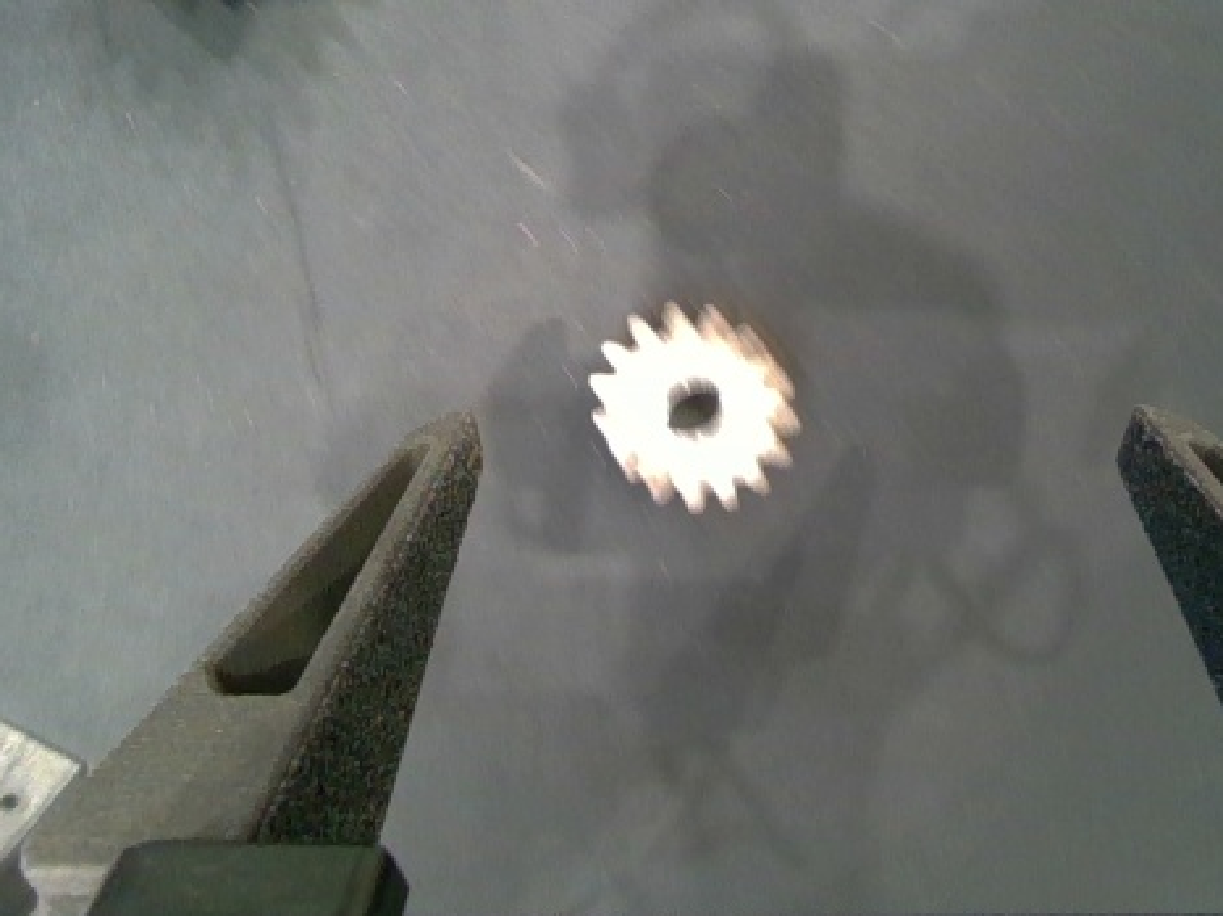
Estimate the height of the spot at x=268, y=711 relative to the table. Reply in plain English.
Its height is 143 mm.

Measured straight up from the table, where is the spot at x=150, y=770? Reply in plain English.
Its height is 149 mm.

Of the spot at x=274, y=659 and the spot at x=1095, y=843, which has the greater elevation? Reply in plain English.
The spot at x=274, y=659 is higher.

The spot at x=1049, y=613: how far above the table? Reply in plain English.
It's 0 mm up.

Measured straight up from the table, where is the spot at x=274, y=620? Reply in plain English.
Its height is 130 mm.

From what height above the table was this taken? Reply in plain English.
The camera is at 202 mm.

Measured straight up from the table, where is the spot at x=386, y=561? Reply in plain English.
It's 122 mm up.

